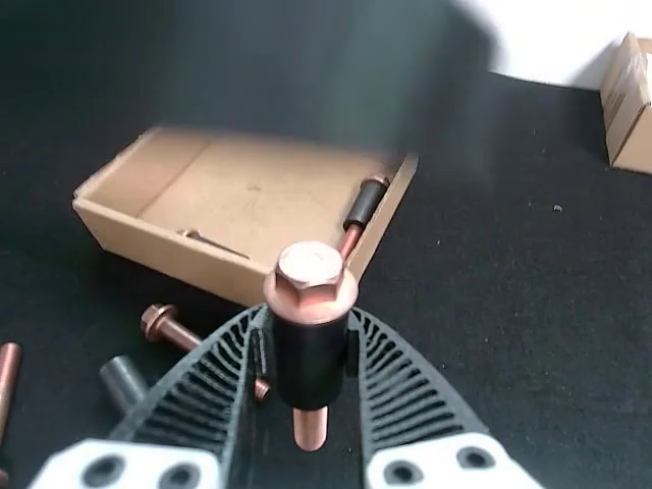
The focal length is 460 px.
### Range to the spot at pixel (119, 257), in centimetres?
28.2 cm from the camera.

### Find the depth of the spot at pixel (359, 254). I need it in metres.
The camera is 0.251 m from the spot at pixel (359, 254).

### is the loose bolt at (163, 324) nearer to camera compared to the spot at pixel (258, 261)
Yes

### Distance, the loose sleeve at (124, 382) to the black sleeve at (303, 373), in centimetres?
About 13.3 cm.

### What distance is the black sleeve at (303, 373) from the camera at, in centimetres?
It's about 11.3 cm away.

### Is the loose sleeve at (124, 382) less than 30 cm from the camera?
Yes

